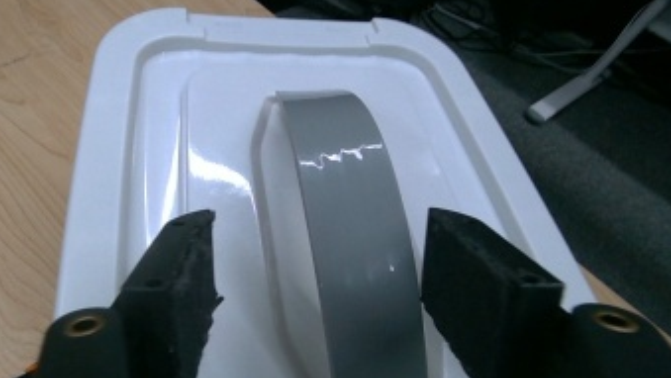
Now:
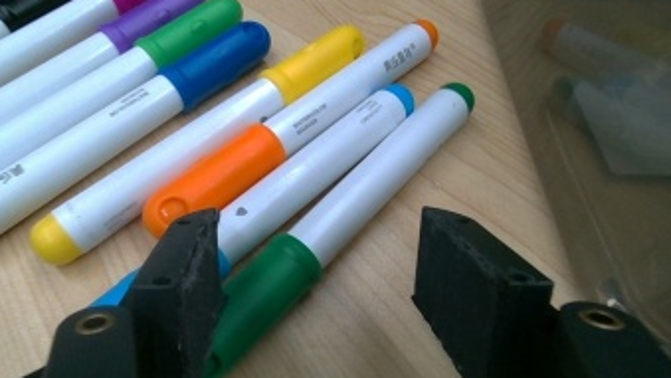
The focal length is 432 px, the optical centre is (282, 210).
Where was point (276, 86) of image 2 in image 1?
out of view
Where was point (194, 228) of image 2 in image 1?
on the gripper
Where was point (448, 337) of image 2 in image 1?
on the gripper
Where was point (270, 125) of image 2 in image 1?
out of view
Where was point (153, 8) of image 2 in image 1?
out of view
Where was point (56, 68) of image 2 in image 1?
out of view
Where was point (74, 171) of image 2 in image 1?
out of view
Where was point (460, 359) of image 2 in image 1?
on the gripper
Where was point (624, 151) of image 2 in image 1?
out of view
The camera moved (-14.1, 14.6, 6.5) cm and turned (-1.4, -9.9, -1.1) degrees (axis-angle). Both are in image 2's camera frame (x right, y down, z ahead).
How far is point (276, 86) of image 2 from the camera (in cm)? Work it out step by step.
Match in image 1: out of view, so can't triangulate
Depth ≈ 15.0 cm
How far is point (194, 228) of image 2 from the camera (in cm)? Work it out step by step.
Match in image 1: it moves with the camera, so can't triangulate
Depth ≈ 8.5 cm
